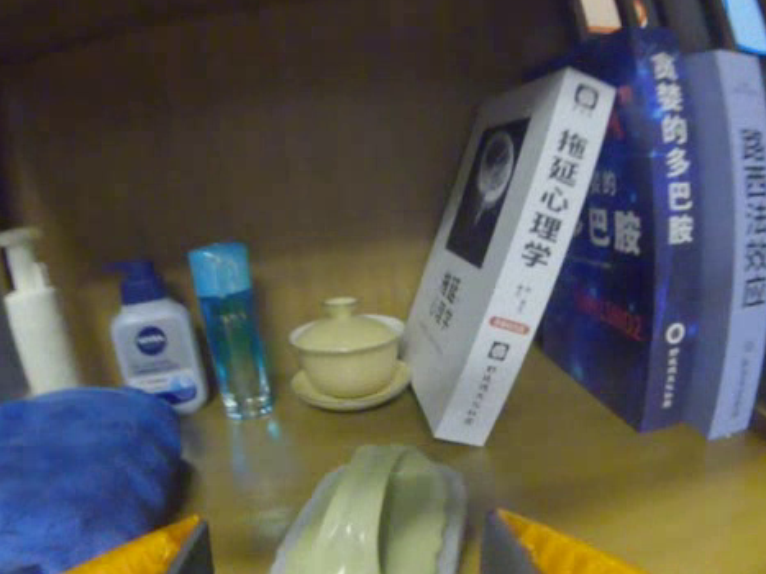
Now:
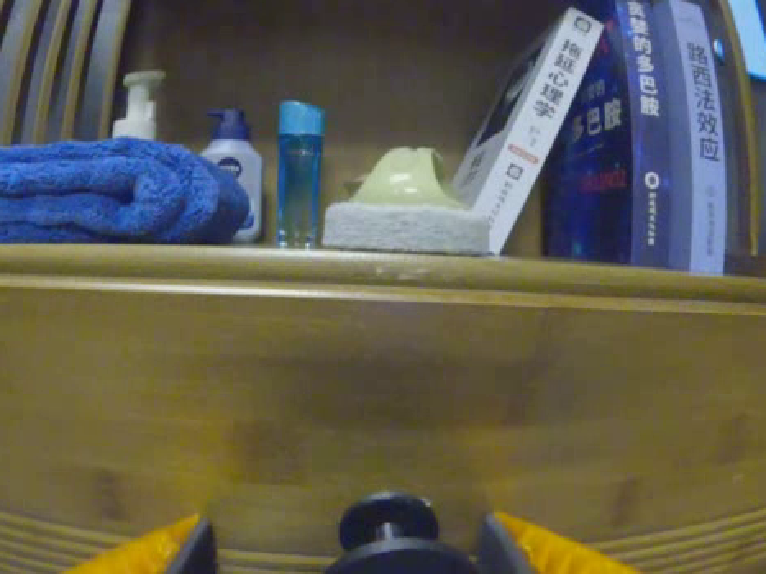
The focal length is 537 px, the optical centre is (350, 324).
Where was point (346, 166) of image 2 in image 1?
[289, 286]
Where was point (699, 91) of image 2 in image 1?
[752, 206]
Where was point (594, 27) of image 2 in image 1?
[603, 97]
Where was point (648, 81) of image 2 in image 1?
[681, 190]
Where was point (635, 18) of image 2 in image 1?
[664, 84]
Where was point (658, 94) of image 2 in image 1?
[692, 208]
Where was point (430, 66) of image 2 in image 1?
[374, 125]
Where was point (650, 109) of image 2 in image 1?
[681, 234]
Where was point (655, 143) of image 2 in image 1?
[683, 282]
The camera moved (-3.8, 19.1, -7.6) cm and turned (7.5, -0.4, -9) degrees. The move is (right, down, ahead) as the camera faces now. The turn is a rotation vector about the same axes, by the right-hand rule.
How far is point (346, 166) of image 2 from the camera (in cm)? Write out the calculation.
Same point in image 1: (289, 286)
Lens distortion: too large to triangulate
Depth ≈ 52.7 cm
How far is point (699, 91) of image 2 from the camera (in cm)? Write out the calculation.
Same point in image 1: (752, 206)
Lens distortion: too large to triangulate
Depth ≈ 29.9 cm
